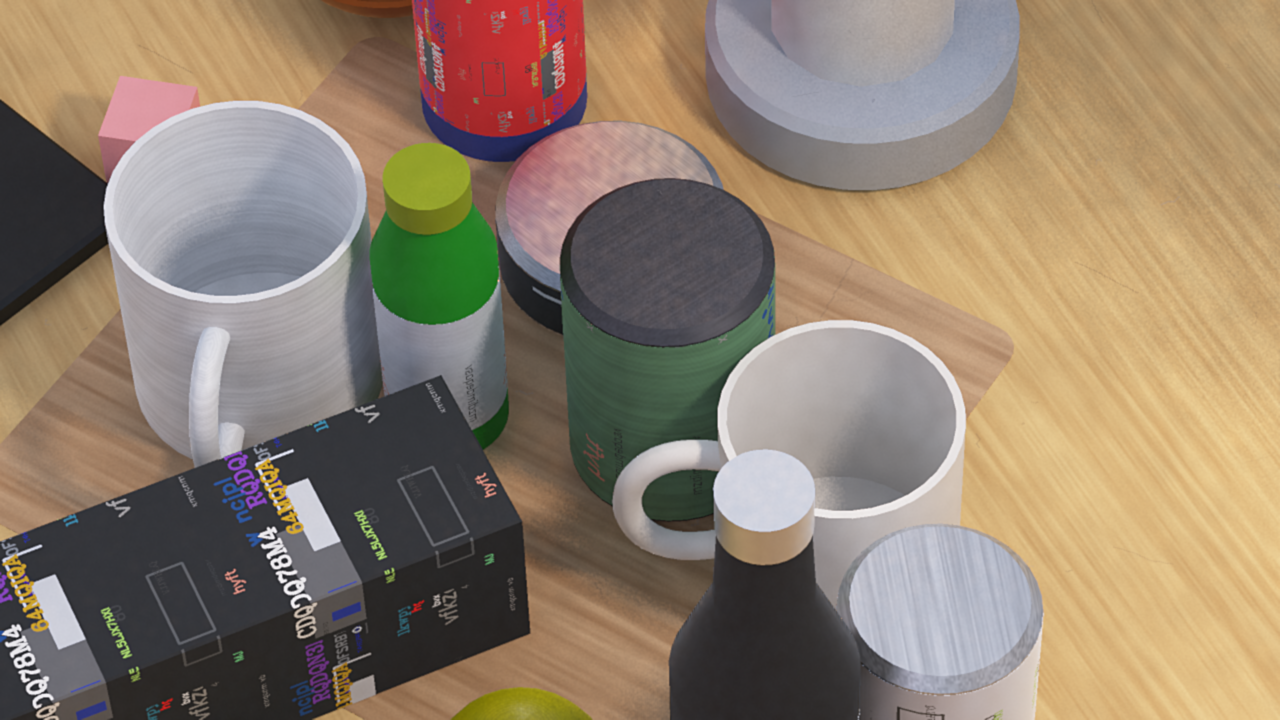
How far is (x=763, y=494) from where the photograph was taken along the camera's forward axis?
4.433 feet

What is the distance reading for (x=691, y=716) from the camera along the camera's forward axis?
55.68 inches

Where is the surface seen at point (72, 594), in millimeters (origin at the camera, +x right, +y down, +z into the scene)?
(-190, 79, 1532)

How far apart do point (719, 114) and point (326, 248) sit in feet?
0.546

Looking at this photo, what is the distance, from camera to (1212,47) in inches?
69.35

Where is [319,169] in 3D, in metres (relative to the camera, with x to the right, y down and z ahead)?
(-0.115, -0.068, 1.637)

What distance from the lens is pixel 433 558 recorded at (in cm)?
154.0

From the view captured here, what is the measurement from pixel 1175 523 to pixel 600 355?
0.222m

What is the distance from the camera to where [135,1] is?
1.789 m

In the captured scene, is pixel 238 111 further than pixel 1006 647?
Yes

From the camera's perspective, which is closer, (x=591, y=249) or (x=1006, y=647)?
(x=1006, y=647)

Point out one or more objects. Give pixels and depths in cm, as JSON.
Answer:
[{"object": "mug", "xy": [238, 236], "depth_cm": 168.0}]

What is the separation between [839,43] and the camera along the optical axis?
1691 mm

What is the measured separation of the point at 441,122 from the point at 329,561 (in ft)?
0.823

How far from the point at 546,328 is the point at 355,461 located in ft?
0.457

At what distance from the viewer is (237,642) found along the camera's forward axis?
1.527 meters

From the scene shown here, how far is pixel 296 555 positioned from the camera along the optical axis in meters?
1.540

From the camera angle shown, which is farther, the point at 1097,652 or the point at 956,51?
the point at 956,51
